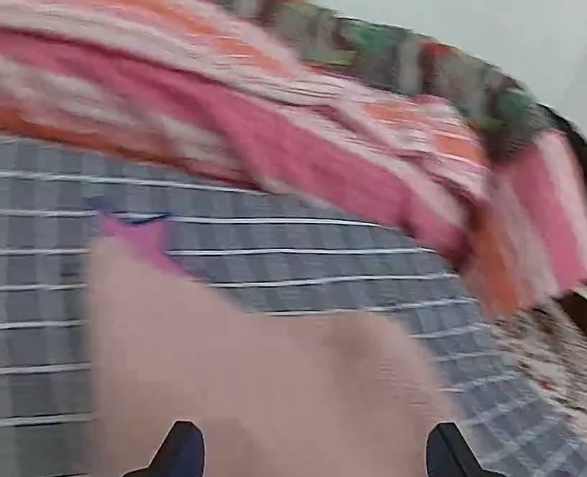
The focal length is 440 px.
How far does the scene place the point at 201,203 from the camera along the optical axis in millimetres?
432

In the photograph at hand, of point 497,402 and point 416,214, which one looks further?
point 416,214

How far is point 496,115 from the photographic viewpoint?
25.17 inches

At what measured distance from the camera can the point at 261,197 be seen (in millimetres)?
486

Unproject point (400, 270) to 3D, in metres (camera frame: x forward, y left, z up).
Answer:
(0.521, -0.128, -0.036)

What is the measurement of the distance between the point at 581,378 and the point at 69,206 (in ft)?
2.211

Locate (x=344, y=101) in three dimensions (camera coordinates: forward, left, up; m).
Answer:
(0.541, -0.062, 0.176)

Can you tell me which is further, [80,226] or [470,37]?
[470,37]

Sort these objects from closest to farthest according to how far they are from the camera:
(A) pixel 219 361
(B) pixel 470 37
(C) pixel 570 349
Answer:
(A) pixel 219 361 → (C) pixel 570 349 → (B) pixel 470 37

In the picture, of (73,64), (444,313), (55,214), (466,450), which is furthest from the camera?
(444,313)

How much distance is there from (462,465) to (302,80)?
1.704ft

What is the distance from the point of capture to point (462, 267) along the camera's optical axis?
632mm

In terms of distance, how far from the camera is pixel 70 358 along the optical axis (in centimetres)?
23.8

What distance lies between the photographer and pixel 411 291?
1.645 feet

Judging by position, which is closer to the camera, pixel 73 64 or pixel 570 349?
pixel 73 64

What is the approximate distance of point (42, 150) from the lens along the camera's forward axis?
355 millimetres

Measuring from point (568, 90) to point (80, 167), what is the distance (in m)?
1.270

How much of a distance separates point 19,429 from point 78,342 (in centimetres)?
8.0

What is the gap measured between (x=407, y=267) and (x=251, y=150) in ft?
0.763

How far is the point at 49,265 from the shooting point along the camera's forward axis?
0.302 metres

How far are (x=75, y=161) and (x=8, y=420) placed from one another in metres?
0.257

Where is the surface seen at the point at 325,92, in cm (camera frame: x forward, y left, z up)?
(52.8, -3.7, 18.2)

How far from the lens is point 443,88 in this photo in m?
0.635
